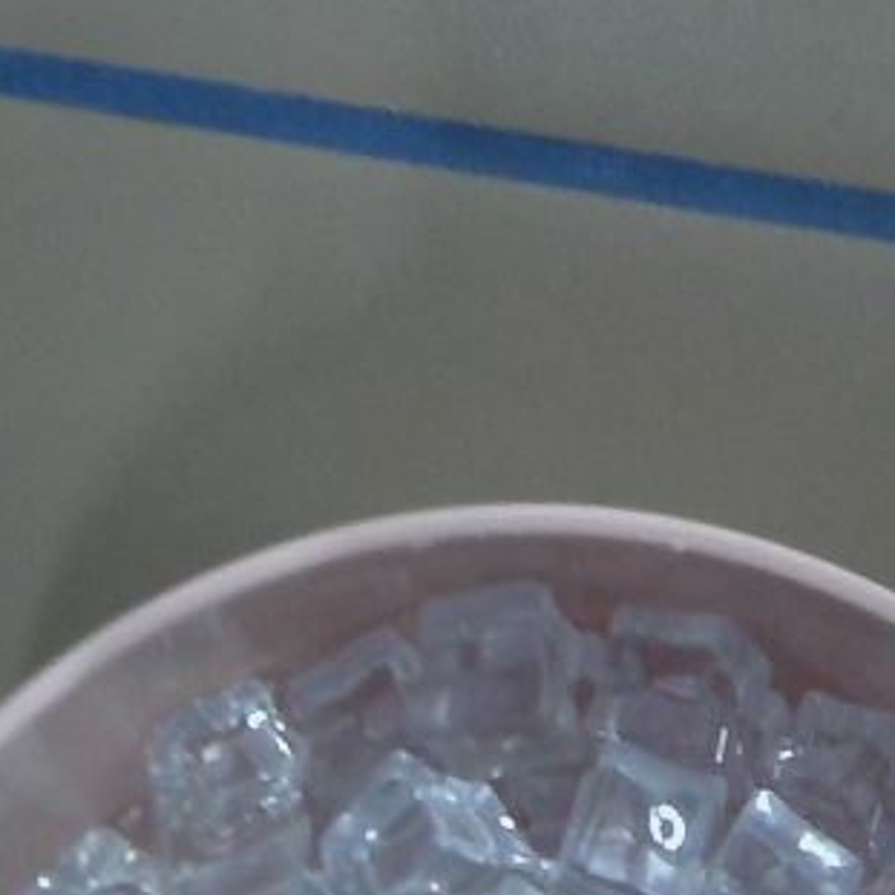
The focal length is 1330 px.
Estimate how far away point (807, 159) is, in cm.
26.6
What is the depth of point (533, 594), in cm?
21.2
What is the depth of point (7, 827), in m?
0.186
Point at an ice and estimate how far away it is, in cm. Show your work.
Pixel: (648, 815)
Edges: (578, 803), (708, 848)
Span in the image = √((708 - 578)² + (848 - 803)²) = 138 px
Real span ≈ 2.1 cm
Distance = focal length × real span / span in the image = 1330 × 2.1 / 138 = 20.2 cm
